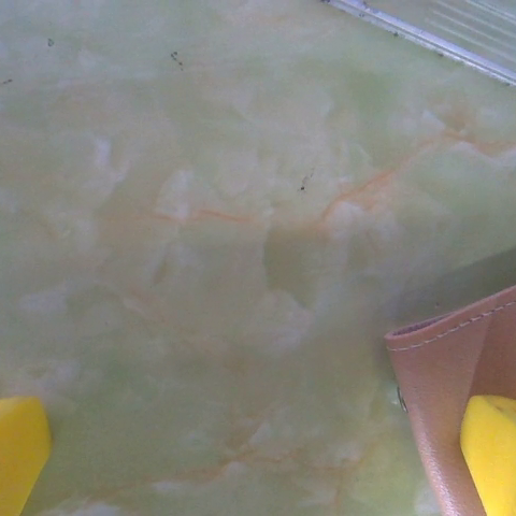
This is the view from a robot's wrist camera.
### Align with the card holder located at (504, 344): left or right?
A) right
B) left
A) right

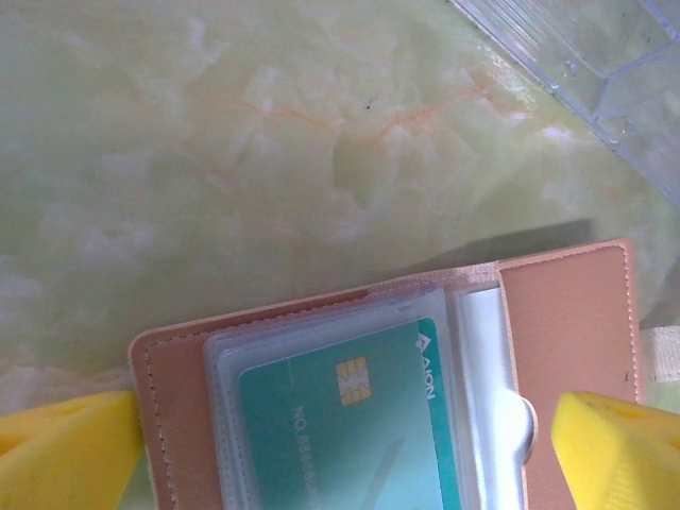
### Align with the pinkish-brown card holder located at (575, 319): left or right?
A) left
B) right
B) right

